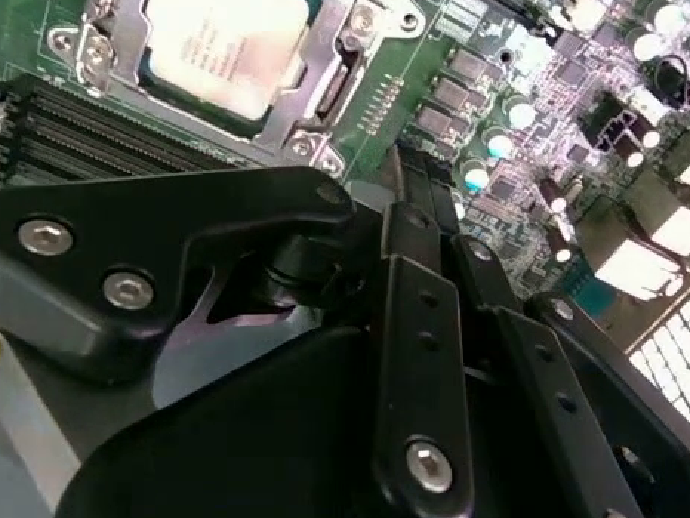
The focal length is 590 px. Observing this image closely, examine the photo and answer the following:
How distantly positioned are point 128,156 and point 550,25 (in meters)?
0.144

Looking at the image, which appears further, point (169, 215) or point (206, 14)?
point (206, 14)

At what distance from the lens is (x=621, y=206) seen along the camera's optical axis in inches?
7.91

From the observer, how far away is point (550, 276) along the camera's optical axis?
228 millimetres

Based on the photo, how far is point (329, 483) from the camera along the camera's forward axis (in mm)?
66

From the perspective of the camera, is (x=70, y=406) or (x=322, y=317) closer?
(x=70, y=406)

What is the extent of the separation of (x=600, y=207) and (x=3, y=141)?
0.205 m

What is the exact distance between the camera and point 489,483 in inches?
2.92

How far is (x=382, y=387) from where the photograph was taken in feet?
0.234

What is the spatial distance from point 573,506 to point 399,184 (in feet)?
0.282

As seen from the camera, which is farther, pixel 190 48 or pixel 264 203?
pixel 190 48

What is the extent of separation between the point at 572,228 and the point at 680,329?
0.050 metres

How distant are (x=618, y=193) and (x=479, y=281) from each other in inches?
4.74

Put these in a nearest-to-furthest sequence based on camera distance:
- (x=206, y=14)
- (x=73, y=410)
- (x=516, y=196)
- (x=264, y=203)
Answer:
(x=73, y=410), (x=264, y=203), (x=206, y=14), (x=516, y=196)

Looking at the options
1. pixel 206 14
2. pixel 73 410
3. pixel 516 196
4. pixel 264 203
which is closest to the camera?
pixel 73 410

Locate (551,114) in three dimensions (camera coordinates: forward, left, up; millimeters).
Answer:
(188, -68, 48)

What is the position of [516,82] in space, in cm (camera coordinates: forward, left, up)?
(18.3, -5.5, 5.7)

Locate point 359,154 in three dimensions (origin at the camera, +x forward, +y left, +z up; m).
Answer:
(0.201, -0.005, 0.036)

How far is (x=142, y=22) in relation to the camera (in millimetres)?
172

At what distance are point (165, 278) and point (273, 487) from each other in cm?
2.9

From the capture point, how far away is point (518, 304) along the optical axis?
0.360ft

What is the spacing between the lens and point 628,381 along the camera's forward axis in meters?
0.103

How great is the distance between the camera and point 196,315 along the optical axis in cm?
9.6
